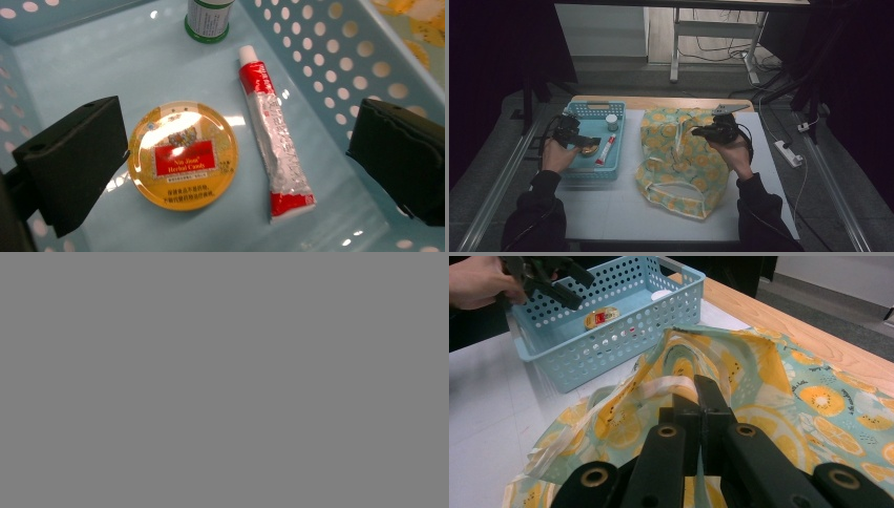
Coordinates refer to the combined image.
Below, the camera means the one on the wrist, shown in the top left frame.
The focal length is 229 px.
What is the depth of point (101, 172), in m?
0.070
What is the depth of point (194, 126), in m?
0.150
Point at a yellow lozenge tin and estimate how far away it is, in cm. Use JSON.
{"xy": [181, 156], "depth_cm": 14.3}
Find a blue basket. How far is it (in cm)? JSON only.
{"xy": [336, 67], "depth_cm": 15.2}
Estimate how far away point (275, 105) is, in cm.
16.6
